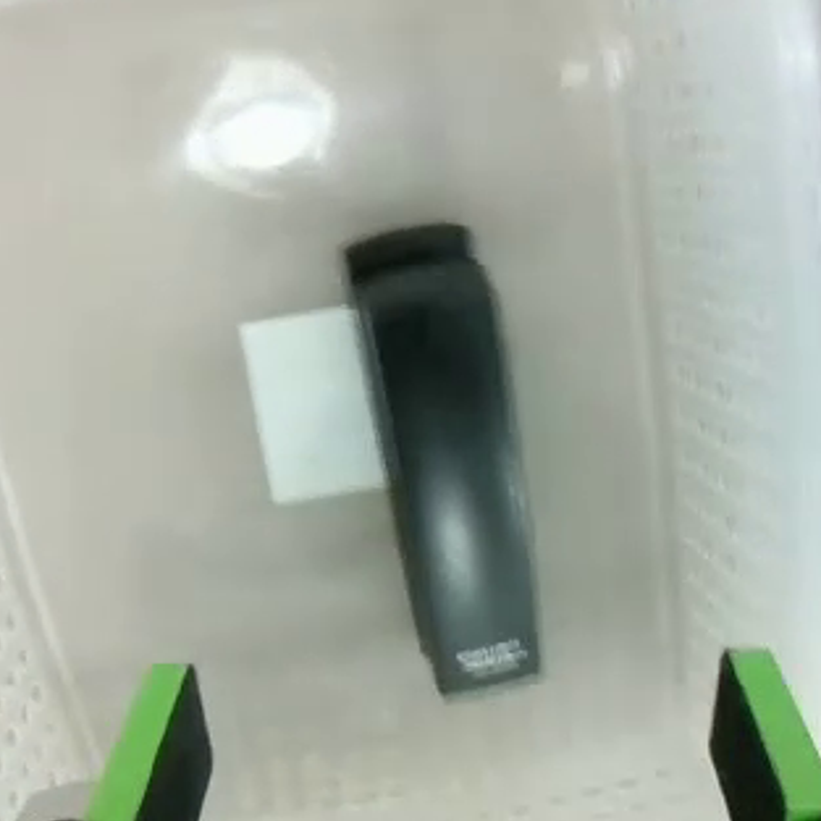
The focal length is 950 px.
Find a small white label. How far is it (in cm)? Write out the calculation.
Position in the image: (302, 358)
Edges: (296, 316), (329, 497)
Size in pixels = √((329 − 296)² + (497 − 316)²) = 184 px
Actual size ≈ 5.0 cm
Depth = focal length × actual size / size in pixels = 950 × 5.0 / 184 = 25.8 cm
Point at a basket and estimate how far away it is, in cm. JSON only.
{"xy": [74, 82], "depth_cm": 21.8}
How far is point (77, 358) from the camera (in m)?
0.238
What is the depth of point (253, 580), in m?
0.261
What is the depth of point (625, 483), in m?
0.267
